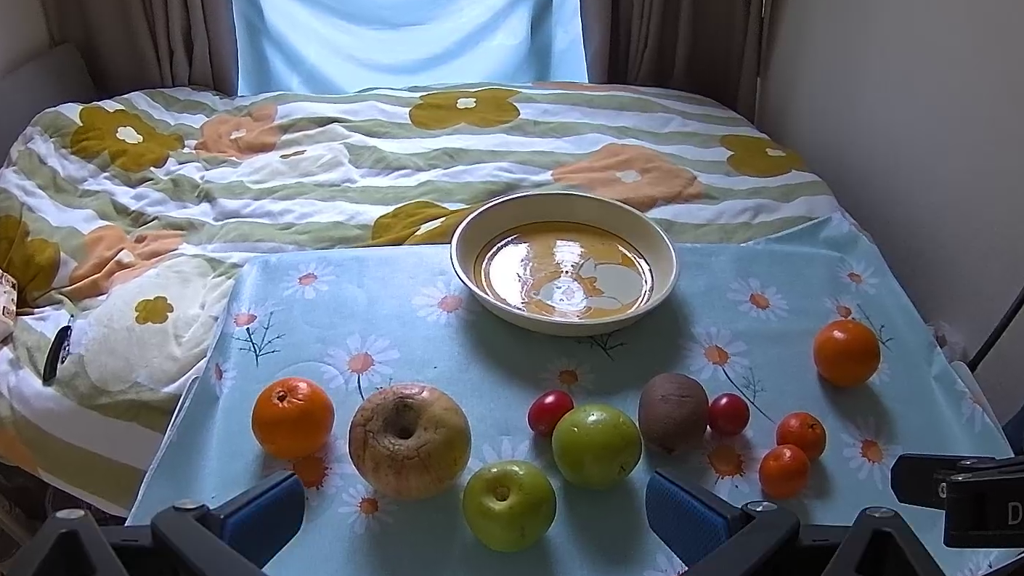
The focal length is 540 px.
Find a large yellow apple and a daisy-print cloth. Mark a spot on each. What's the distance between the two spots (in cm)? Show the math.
Large yellow apple: at (409, 441), depth ≈ 30.3 cm
Daisy-print cloth: at (630, 569), depth ≈ 29.6 cm
Difference across the image ≈ 15.1 cm
Depth difference = 30.3 − 29.6 = 0.7 cm
Distance = √(difference across the image² + depth difference²) = √(15.1² + 0.7²) = 15.1 cm
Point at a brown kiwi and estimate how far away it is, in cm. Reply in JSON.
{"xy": [673, 412], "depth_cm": 33.6}
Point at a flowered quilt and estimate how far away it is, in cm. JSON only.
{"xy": [339, 169], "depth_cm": 105.0}
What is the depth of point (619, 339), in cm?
43.0
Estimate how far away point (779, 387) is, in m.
0.386
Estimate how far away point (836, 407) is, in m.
0.367
